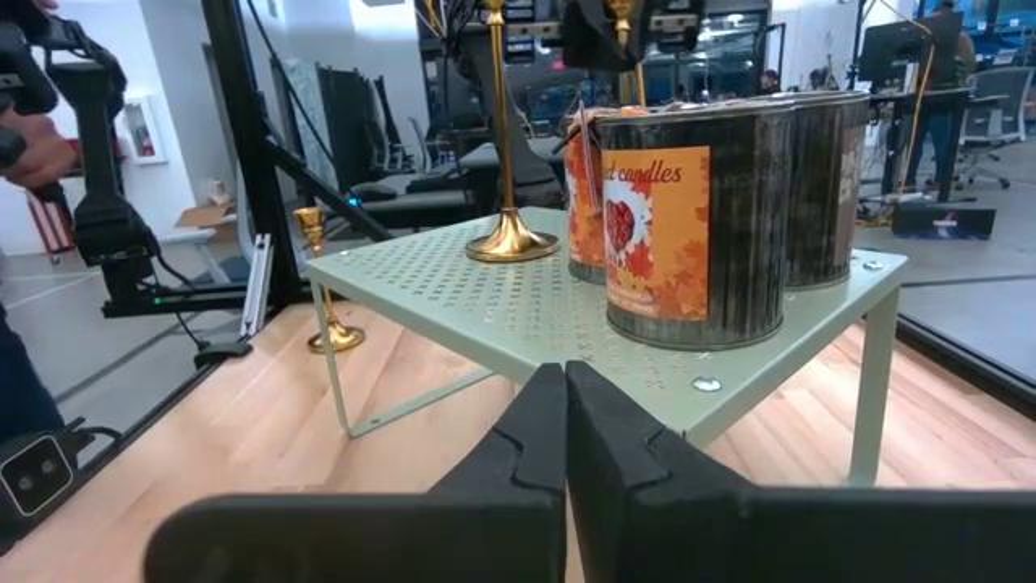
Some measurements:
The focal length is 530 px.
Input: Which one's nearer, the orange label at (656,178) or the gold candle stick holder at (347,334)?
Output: The orange label.
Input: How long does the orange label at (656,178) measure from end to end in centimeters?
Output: 5.8 cm.
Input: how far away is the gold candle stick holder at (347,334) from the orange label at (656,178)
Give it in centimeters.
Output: 53.3 cm.
